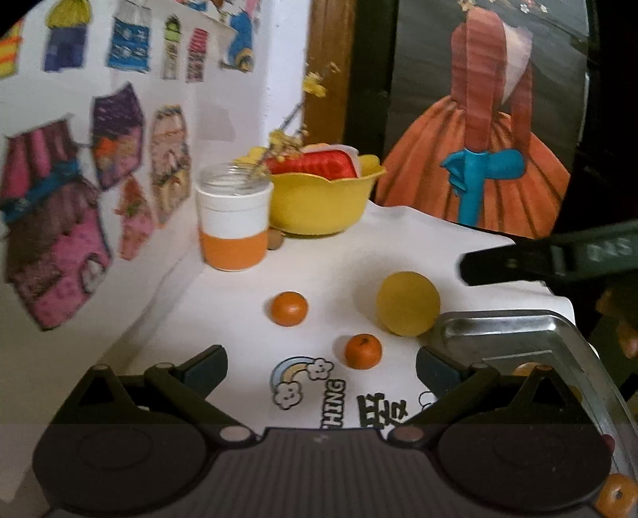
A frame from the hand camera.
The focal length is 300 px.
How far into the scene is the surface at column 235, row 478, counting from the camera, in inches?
It's about 1.7 in away.
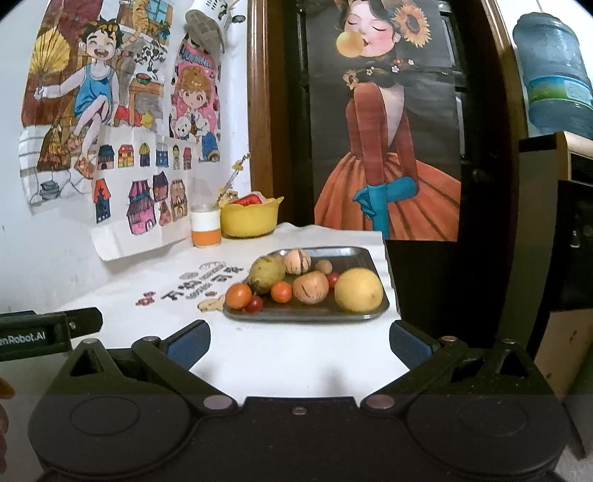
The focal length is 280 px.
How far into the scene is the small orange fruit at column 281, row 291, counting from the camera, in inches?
It's about 14.1 in away.
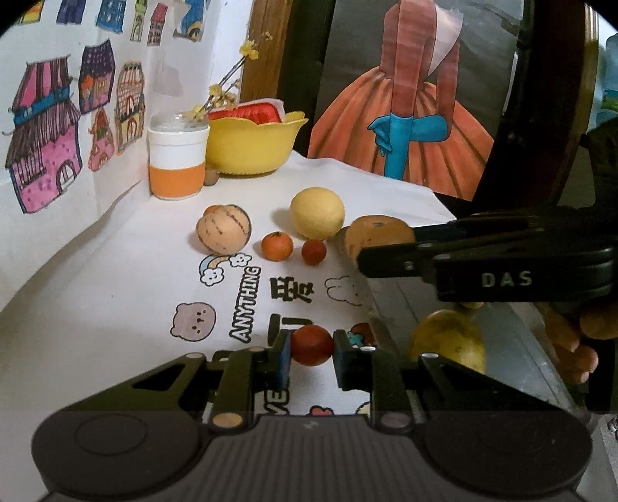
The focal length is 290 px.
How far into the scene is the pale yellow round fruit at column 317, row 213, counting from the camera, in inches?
It's about 11.1 in away.
